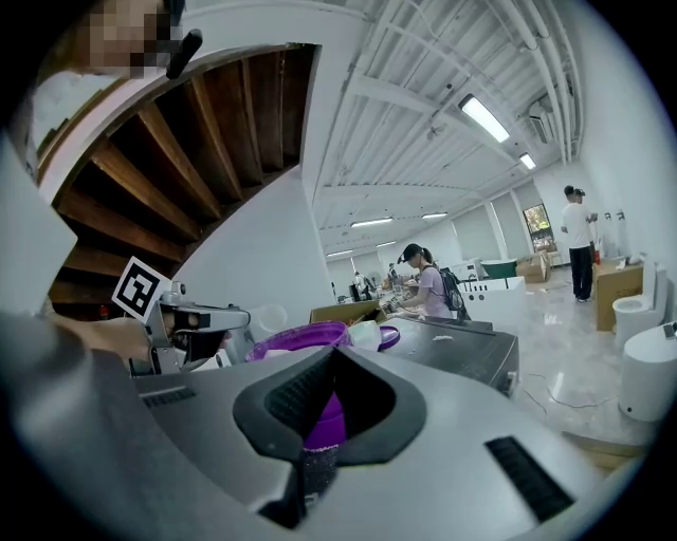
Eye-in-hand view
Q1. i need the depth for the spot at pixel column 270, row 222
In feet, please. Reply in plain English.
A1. Maybe 5.1 feet.

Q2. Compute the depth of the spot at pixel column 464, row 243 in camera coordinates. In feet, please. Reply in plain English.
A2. About 14.3 feet from the camera.

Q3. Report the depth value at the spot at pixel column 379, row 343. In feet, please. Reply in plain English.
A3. Approximately 1.5 feet.

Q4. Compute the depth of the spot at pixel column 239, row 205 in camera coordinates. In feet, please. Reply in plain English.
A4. I'd say 4.5 feet.

